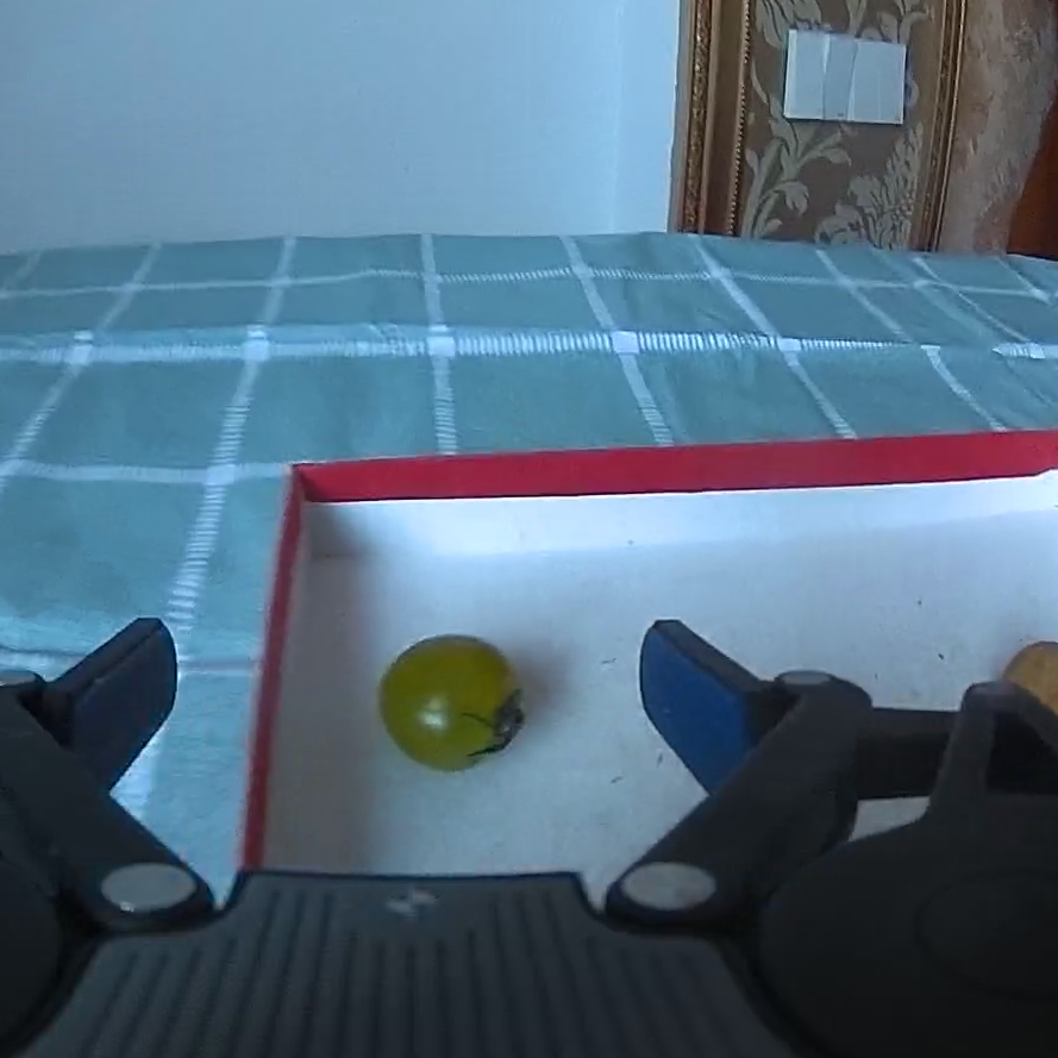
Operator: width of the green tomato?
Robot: roughly 3.4 centimetres
